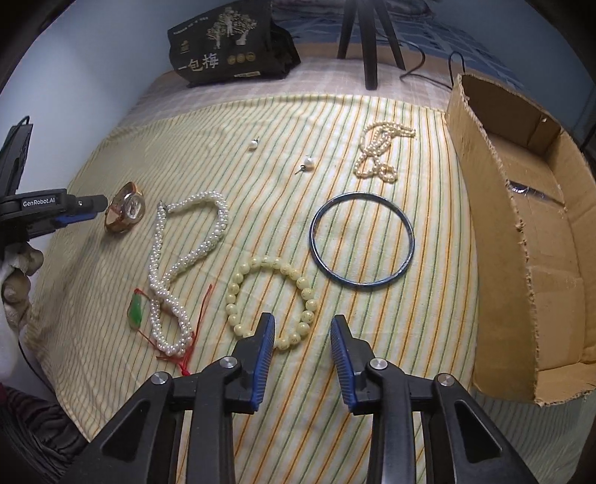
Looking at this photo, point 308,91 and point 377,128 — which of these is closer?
point 377,128

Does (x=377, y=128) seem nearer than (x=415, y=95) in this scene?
Yes

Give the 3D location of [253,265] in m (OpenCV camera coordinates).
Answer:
(-0.030, 0.016, 0.154)

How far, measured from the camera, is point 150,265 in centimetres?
16.9

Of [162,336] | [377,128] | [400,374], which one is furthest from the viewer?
[377,128]

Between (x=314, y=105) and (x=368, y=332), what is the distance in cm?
22.8

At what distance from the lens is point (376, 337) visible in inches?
4.77

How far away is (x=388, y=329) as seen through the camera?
12.2cm

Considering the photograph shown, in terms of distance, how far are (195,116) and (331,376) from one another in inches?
13.37

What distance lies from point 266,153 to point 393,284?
0.156m

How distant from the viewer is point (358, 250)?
146 millimetres

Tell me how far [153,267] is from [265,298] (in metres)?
0.107

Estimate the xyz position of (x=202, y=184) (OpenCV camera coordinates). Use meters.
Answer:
(-0.090, -0.056, 0.202)

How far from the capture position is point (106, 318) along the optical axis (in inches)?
6.41

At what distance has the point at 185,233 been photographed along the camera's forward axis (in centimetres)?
18.0

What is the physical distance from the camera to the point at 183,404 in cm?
5.8

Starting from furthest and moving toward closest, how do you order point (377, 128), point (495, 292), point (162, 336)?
point (377, 128), point (162, 336), point (495, 292)

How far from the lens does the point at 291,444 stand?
10.0 cm

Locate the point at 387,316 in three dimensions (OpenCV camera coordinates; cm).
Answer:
(5.3, 4.4, 12.5)

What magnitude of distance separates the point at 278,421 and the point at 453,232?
0.173 metres

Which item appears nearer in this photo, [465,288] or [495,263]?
[495,263]

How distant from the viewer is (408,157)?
6.78 inches

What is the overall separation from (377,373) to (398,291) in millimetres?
73
